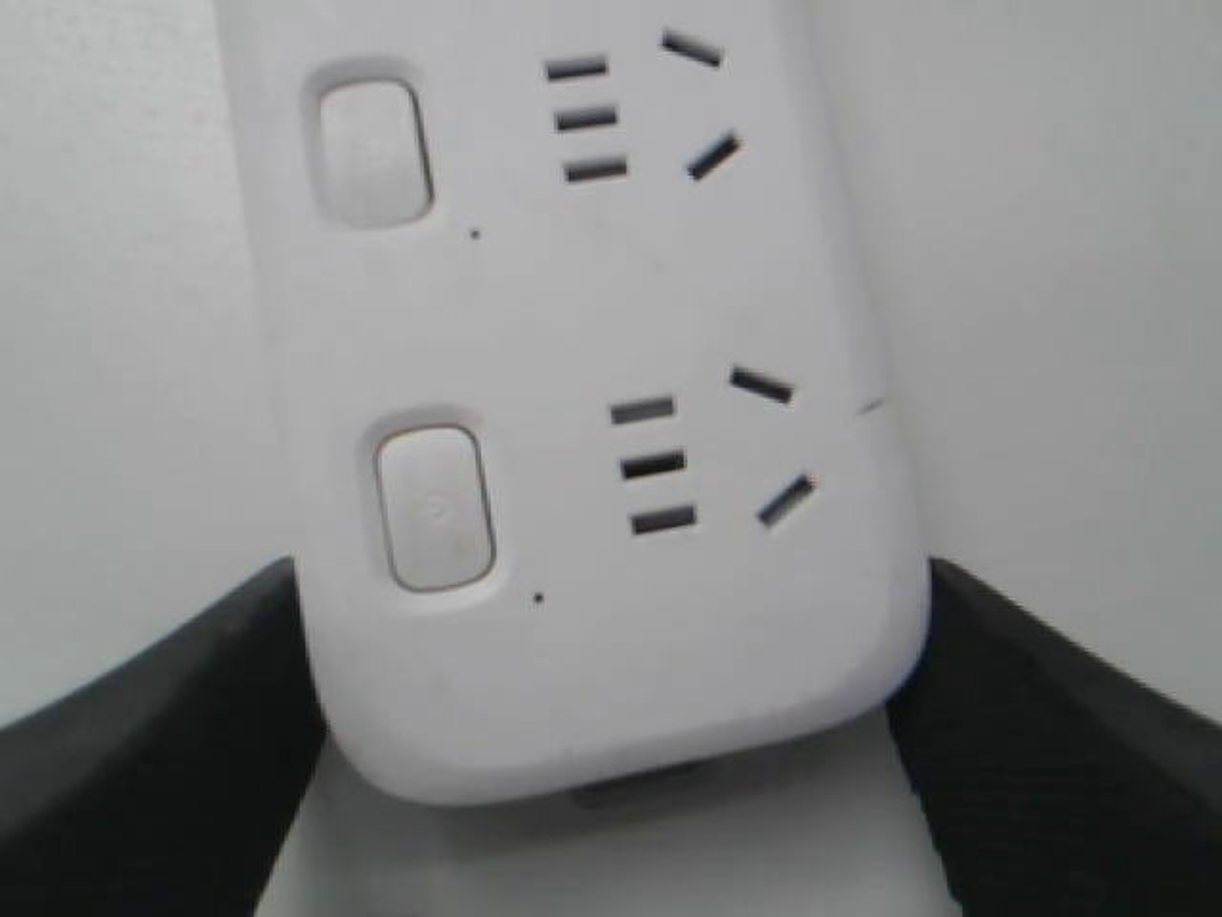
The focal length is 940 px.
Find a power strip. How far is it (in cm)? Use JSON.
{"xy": [608, 543], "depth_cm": 10.0}
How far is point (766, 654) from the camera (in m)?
0.10
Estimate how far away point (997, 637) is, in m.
0.10
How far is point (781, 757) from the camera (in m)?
0.13
